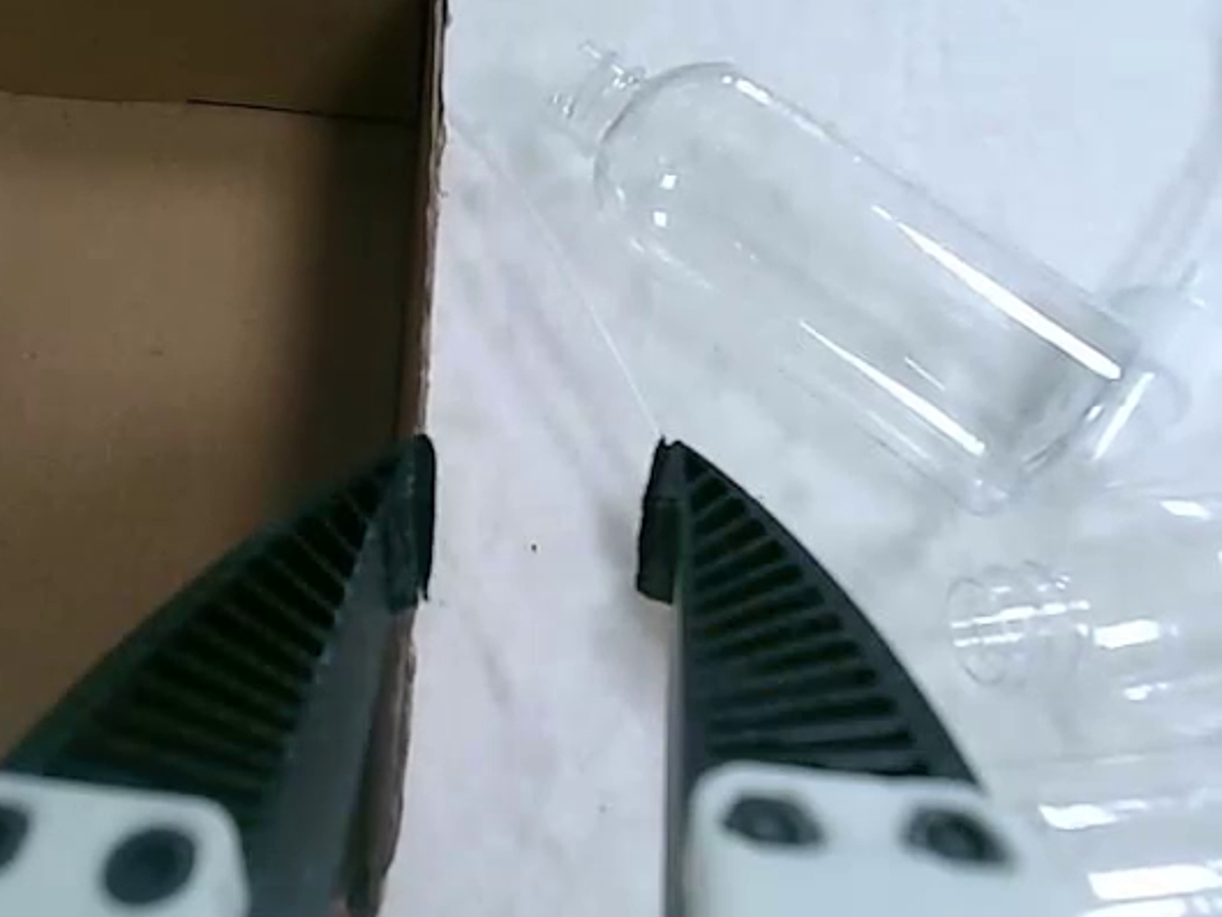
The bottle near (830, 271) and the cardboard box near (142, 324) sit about 14 cm from each other.
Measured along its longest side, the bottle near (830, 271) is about 13 cm.
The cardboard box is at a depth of 20 cm.
